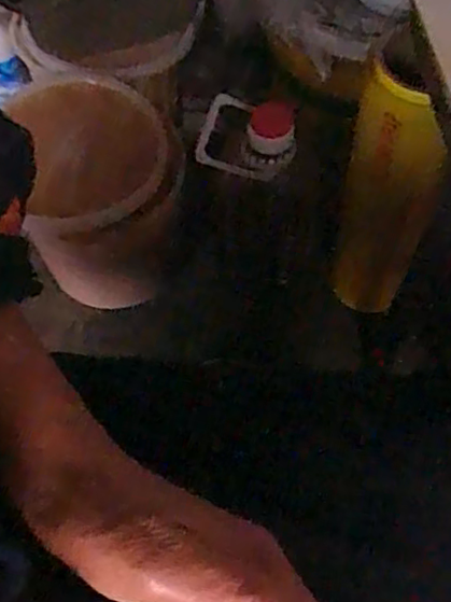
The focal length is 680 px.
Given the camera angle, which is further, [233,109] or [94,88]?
[94,88]

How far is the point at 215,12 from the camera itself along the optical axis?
768mm

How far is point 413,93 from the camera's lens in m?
0.543

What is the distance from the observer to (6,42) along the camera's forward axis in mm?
879

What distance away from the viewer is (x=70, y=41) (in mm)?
842

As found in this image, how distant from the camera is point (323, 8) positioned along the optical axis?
2.319ft

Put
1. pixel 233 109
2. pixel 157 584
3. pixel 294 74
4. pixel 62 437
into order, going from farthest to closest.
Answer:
pixel 294 74, pixel 233 109, pixel 62 437, pixel 157 584

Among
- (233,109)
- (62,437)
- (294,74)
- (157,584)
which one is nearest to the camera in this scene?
(157,584)

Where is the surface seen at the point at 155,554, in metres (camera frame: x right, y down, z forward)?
(-0.022, 0.079, 0.210)

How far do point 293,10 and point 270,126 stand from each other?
0.135 meters

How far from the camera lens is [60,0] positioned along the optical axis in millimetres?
802

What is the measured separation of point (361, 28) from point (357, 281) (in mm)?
260

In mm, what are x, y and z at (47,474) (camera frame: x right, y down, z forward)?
(-60, 59, 233)

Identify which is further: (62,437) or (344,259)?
(344,259)

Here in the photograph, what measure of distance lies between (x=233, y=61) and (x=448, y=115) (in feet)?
1.393

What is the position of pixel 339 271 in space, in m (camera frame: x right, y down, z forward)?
(0.126, -0.032, 0.741)

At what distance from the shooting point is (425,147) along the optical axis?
0.586 meters

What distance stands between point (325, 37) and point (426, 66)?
21.7cm

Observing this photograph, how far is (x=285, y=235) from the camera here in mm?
746

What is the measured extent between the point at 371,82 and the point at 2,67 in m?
0.533

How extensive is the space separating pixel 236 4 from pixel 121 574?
0.666m

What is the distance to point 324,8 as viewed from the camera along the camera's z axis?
0.706 meters

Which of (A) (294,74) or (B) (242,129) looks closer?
(B) (242,129)
